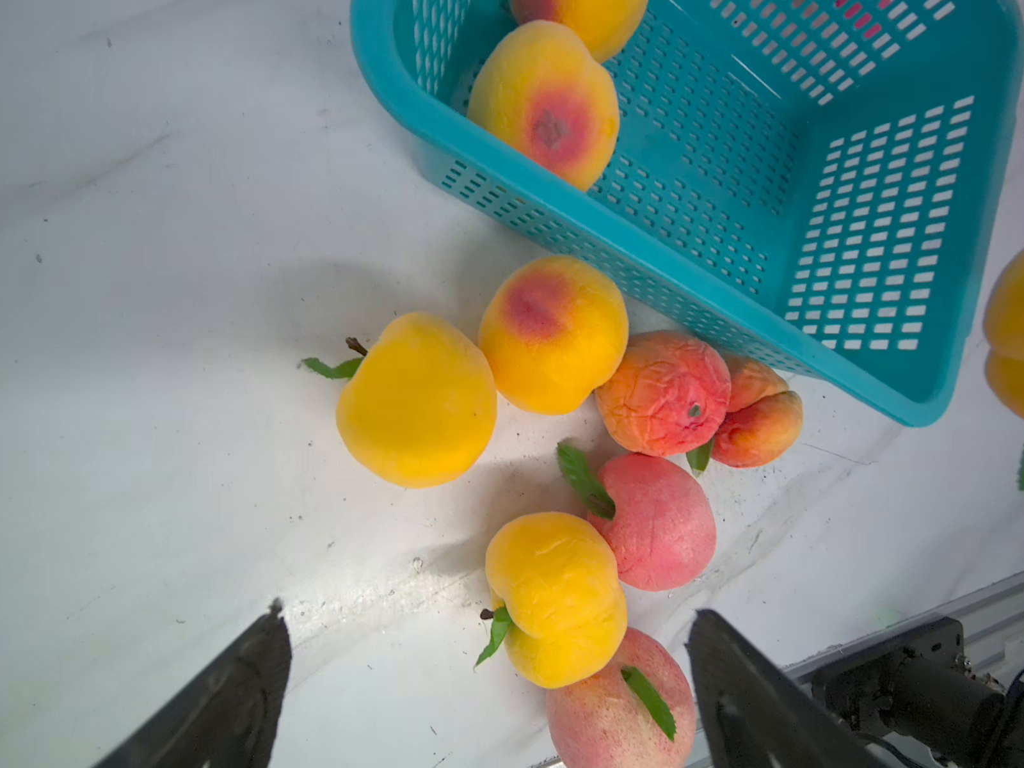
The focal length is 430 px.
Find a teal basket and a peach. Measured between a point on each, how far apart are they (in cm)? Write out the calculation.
Teal basket: pixel (789, 206), depth ≈ 33.2 cm
Peach: pixel (542, 100), depth ≈ 19.2 cm
Offset in the image plane ≈ 21.3 cm
Depth offset = 33.2 − 19.2 = 14.0 cm
Straight-line distance = √(offset in the image plane² + depth offset²) = √(21.3² + 14.0²) = 25.5 cm
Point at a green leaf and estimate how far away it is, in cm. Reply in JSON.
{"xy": [632, 676], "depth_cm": 23.1}
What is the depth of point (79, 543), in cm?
19.8
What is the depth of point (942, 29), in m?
0.272
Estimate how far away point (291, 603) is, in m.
0.228
